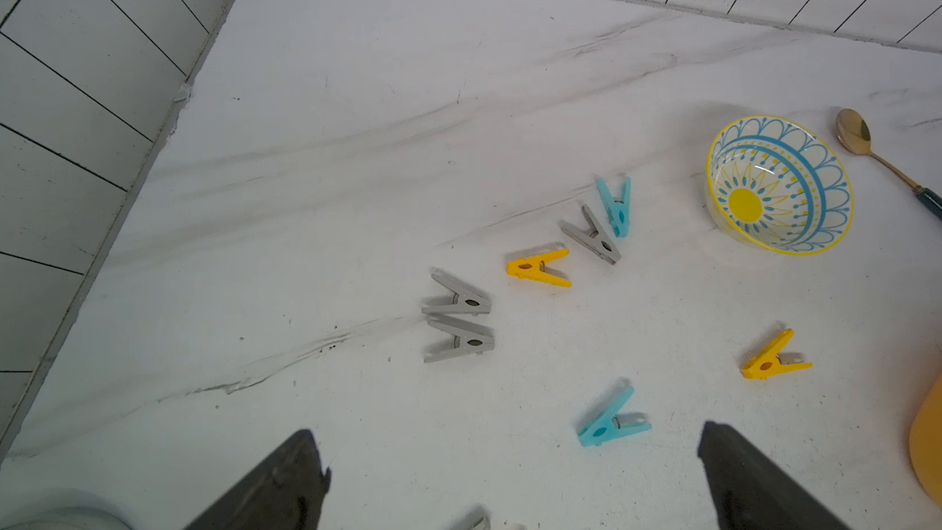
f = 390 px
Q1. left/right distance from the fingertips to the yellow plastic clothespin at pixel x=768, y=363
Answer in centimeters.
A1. 22.0 right

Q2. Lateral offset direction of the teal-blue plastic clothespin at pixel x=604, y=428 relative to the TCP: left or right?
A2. right

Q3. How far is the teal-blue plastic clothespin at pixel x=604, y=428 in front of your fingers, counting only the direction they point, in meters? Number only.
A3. 0.133

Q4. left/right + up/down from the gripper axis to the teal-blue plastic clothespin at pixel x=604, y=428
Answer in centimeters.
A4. 7.9 right, 17.4 down

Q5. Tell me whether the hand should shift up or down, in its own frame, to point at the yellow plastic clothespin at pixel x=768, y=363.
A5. down

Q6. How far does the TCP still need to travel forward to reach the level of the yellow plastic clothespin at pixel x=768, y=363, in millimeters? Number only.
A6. 172

